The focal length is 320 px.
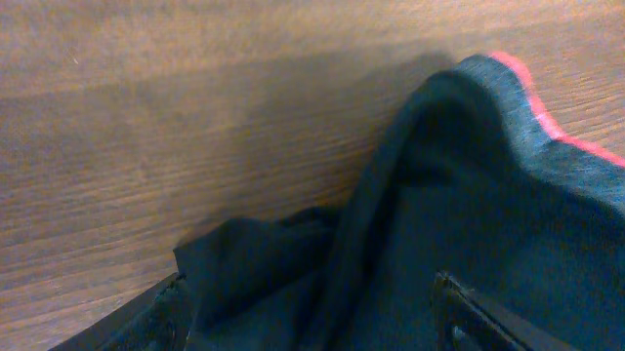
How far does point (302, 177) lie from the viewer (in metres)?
0.176

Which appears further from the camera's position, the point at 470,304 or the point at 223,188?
the point at 223,188

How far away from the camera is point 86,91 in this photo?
15.9 cm

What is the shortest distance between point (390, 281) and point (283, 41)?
150 mm

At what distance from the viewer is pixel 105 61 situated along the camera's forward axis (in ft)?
0.538

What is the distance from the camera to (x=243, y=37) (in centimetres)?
18.5

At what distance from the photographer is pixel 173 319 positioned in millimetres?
84

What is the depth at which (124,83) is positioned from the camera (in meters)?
0.164

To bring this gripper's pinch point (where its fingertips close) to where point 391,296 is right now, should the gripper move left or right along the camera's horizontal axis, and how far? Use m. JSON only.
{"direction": "right", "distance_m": 0.041}

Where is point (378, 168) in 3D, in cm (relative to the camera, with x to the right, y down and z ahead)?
(3.6, -0.5, 17.8)

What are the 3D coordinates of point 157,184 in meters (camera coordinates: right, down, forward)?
(-0.078, 0.004, 0.158)

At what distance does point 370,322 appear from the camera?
15.9cm

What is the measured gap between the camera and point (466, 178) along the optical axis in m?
0.187

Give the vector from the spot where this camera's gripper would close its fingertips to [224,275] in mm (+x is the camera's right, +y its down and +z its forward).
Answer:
(-42, 14, 56)

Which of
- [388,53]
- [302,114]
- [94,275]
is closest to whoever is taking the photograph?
[94,275]

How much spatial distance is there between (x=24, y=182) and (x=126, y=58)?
0.077 metres

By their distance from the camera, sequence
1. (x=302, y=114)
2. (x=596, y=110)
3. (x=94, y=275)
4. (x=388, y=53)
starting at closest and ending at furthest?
(x=94, y=275), (x=302, y=114), (x=388, y=53), (x=596, y=110)

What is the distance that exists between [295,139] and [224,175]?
1.72 inches

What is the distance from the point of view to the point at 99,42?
0.542 feet

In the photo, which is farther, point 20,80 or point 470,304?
point 20,80

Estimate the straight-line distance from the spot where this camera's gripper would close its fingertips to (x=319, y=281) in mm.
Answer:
73

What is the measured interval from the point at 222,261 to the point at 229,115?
0.254 ft

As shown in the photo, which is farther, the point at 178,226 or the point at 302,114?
the point at 302,114

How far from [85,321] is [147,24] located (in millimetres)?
152

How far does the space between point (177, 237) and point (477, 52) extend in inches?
9.04

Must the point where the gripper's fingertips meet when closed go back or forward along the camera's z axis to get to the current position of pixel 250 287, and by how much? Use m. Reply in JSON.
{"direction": "forward", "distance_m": 0.059}

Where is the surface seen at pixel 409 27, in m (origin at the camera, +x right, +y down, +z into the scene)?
(0.065, -0.102, 0.215)
